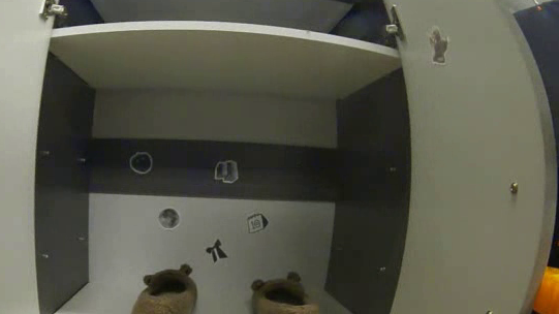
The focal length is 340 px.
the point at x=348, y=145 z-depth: 25 inches
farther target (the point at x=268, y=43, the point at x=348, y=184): the point at x=348, y=184
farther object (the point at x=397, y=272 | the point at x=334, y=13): the point at x=334, y=13
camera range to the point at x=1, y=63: 9 inches
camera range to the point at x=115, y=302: 18 inches
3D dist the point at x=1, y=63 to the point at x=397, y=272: 23 inches
